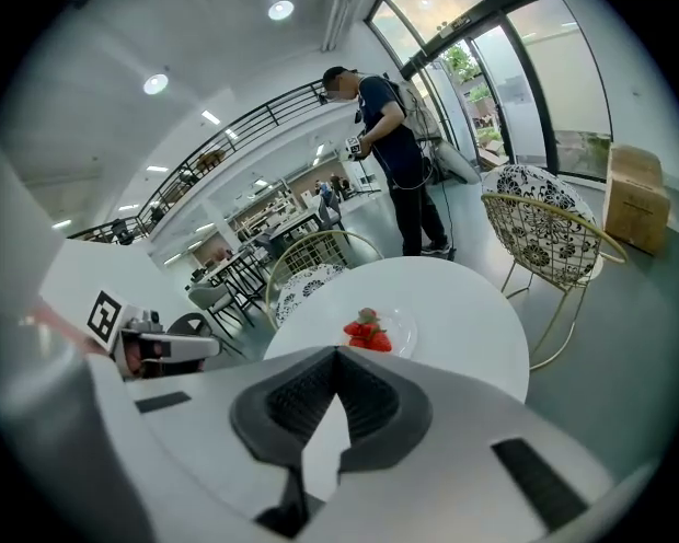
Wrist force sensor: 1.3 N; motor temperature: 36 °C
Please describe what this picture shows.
The picture shows a wide-angle view from a gripper facing a round white table with a red object on a plate, with patterned chairs and a standing person in a dark shirt and cap beyond it in a large indoor space.
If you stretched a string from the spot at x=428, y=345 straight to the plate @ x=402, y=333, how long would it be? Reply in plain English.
Roughly 50 mm.
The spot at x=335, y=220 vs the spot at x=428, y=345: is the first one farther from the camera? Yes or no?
yes
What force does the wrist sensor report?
The wrist force sensor reports 1.3 N.
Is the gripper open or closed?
The gripper appears to be closed, with its black fingertips together.
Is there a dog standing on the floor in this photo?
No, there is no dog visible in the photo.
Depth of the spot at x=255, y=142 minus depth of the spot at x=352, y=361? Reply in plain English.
The spot at x=255, y=142 sits 2779 mm further back.
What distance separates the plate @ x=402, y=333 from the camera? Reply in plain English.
Roughly 265 mm.
